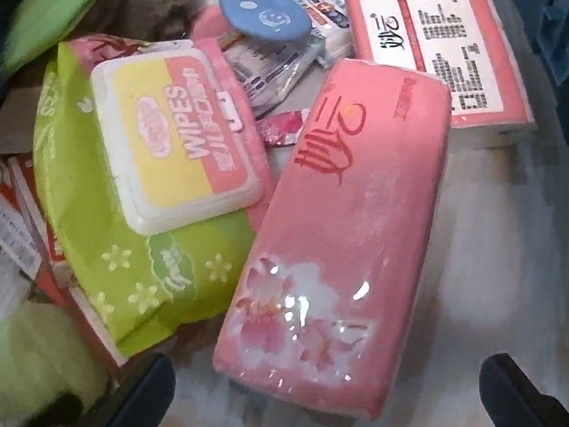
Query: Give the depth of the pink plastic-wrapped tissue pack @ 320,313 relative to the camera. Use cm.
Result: Looks like 11.3 cm.
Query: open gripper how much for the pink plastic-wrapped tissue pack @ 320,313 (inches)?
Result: I'd say 2.2 in.
